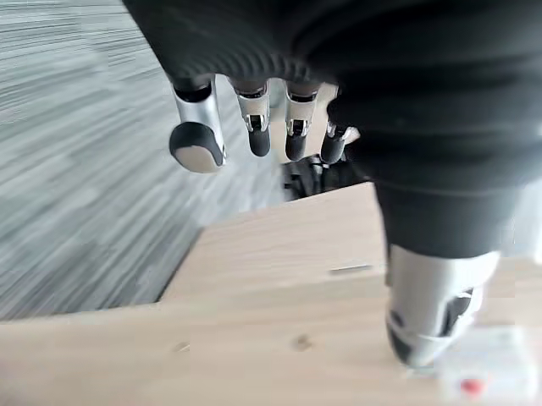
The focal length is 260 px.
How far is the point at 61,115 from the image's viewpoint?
2.456ft

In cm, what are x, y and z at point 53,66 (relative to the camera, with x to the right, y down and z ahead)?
(-63.9, -43.3, 76.0)

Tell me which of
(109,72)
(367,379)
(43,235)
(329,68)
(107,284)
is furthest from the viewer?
(109,72)

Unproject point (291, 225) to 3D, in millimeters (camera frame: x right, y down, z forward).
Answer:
(46, 25, 857)

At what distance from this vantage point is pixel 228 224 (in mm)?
1018

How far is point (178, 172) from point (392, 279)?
117.0 cm

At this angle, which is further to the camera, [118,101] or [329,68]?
[118,101]

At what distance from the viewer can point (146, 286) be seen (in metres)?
0.880

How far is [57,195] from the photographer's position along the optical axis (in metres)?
0.692

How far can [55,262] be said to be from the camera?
65.8cm

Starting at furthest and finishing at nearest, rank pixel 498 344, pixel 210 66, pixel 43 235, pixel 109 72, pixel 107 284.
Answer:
pixel 109 72 → pixel 107 284 → pixel 43 235 → pixel 498 344 → pixel 210 66

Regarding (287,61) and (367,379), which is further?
(367,379)

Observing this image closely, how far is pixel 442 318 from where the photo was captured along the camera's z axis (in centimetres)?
7.3

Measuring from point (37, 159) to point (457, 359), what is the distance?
35.45 inches

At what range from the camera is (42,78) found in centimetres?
72.4

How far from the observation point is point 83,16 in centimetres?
88.1

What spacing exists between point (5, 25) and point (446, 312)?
1.076 metres

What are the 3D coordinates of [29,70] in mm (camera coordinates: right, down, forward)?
(-654, -388, 697)

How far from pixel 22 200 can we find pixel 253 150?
2.366 ft

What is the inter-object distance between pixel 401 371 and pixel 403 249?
101 mm

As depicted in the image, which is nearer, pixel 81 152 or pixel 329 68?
pixel 329 68

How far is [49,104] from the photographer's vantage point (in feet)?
2.385

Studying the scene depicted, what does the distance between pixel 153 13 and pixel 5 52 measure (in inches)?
37.34
